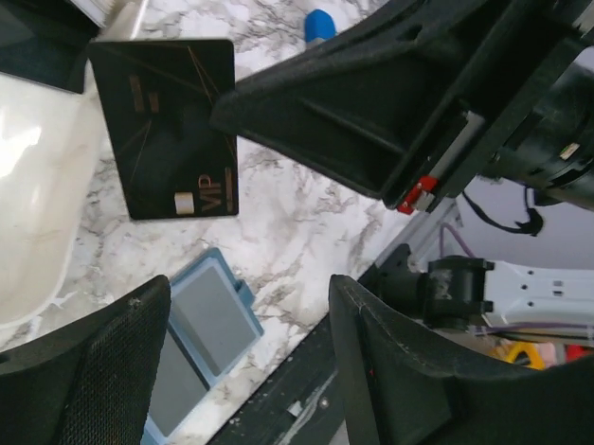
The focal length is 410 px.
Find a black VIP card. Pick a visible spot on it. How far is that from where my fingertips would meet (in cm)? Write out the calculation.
Where the fingertips would meet: at (249, 283), depth ≈ 14.9 cm
Black VIP card: at (163, 80), depth ≈ 15.6 cm
Ahead = object depth − fingertip depth = 15.6 − 14.9 = 0.7 cm
Right of the fingertips ≈ -3.3 cm
Down from the fingertips ≈ -7.7 cm
Distance = √(ahead² + right² + down²) = √(0.7² + (-3.3)² + (-7.7)²) = 8.4 cm
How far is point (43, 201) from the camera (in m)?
0.284
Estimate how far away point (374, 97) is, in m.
0.161
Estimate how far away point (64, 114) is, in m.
0.297
